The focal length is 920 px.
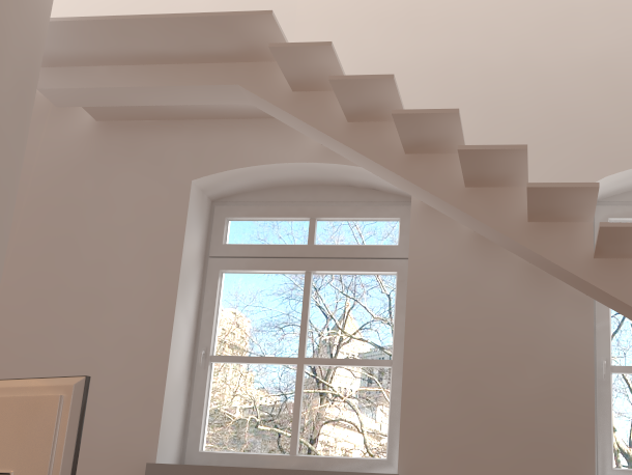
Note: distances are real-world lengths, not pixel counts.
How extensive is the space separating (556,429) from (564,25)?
2.32 metres

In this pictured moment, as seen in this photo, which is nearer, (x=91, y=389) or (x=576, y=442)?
(x=576, y=442)

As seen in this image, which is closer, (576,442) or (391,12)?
(576,442)

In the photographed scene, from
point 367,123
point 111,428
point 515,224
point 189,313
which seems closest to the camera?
point 515,224

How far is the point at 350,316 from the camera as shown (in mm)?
7171

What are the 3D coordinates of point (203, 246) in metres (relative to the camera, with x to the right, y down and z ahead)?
(-0.68, 0.05, 5.65)

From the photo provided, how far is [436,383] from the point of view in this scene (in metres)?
4.76

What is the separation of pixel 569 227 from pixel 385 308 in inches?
121

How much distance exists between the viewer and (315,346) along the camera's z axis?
23.5 feet

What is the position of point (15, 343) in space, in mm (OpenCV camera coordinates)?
(-1701, 604, 5386)

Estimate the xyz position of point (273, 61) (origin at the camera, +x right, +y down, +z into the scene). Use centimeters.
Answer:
(-22, -91, 481)

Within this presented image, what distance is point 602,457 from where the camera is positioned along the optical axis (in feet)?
15.6

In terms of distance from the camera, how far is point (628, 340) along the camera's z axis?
261 inches

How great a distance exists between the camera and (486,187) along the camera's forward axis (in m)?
4.33

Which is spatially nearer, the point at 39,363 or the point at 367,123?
the point at 367,123

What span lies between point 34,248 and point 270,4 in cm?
203

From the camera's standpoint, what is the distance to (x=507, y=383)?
4.67 metres

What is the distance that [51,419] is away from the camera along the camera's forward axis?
311cm

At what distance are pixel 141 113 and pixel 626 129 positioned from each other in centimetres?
281

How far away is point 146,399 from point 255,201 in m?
1.38

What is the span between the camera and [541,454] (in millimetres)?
4524

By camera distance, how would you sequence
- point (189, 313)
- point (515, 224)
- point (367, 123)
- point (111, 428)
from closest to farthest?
point (515, 224) → point (367, 123) → point (111, 428) → point (189, 313)

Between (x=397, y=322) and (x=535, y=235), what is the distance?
1284mm
